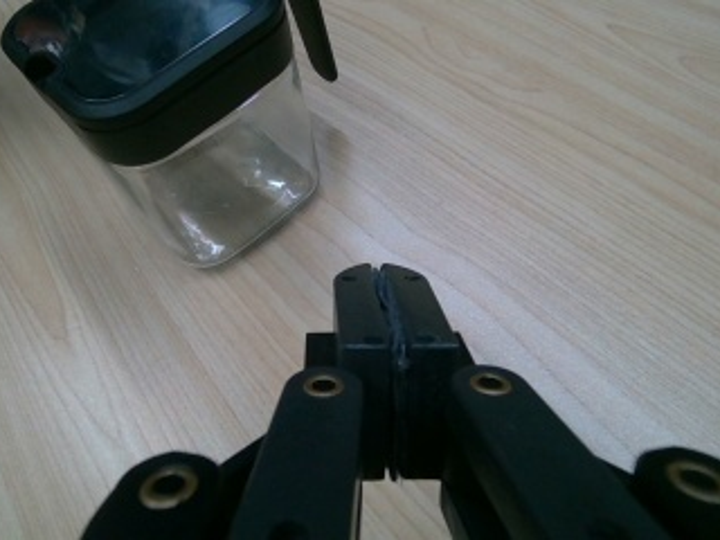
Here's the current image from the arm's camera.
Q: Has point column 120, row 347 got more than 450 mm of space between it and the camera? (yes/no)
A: no
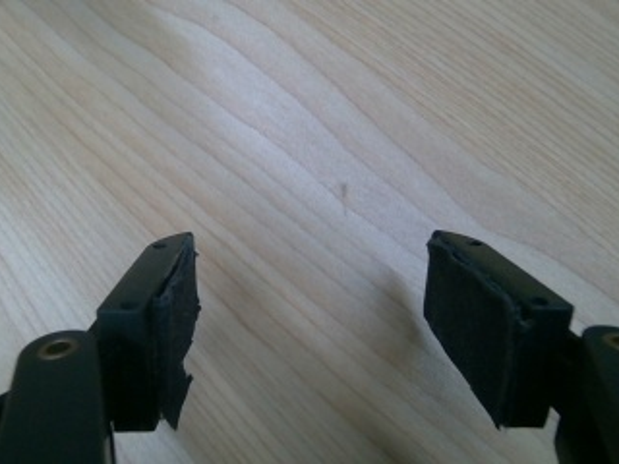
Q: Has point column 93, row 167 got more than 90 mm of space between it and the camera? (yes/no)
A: yes
